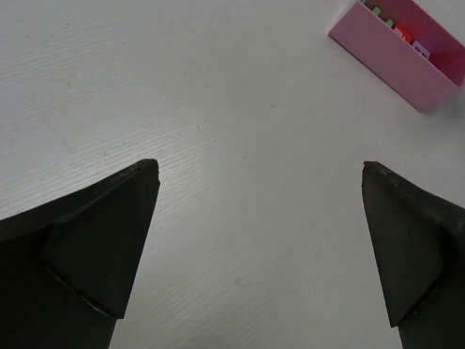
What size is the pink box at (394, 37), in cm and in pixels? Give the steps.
Actual size ≈ 16.5 cm
Opposite edges: (355, 4), (458, 91)
Size in the image = √((458 − 355)² + (91 − 4)²) = 135 px
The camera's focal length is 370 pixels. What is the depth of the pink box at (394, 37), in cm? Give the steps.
Depth = focal length × actual size ÷ size in the image = 370 × 16.5 ÷ 135 = 45.2 cm
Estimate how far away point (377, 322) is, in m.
0.37
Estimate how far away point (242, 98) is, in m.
0.41
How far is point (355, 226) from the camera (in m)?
0.40
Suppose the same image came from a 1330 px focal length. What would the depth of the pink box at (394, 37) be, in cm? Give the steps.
Depth = focal length × actual size ÷ size in the image = 1330 × 16.5 ÷ 135 = 162.6 cm
